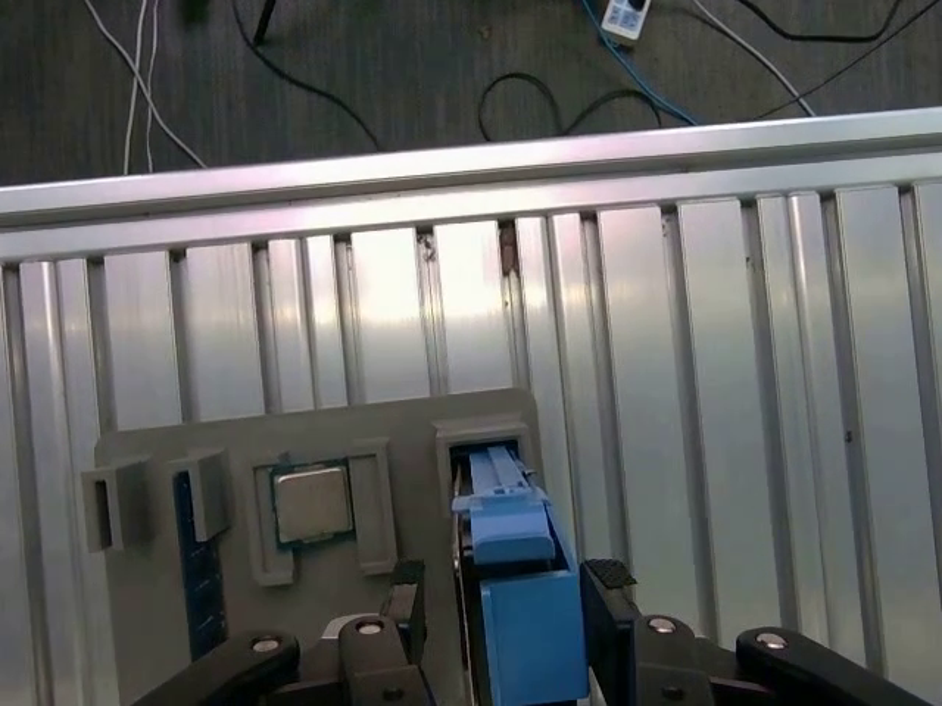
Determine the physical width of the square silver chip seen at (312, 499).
I'd say 3.1 cm.

